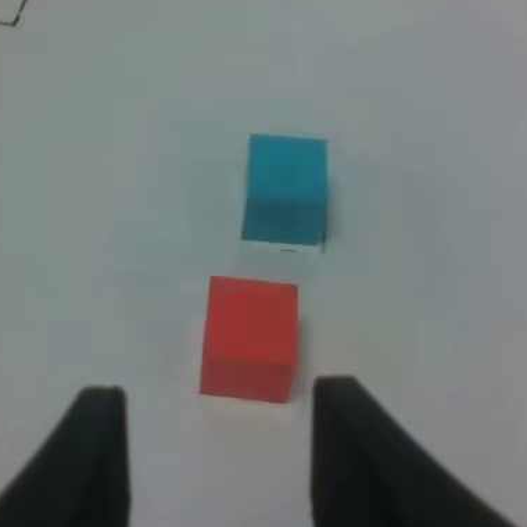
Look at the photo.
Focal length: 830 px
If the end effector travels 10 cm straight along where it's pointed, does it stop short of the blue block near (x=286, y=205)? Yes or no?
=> yes
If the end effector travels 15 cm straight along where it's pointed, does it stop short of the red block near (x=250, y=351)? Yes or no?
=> yes
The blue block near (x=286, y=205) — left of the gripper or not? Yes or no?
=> no
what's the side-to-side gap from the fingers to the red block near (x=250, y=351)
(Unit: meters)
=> right 0.026
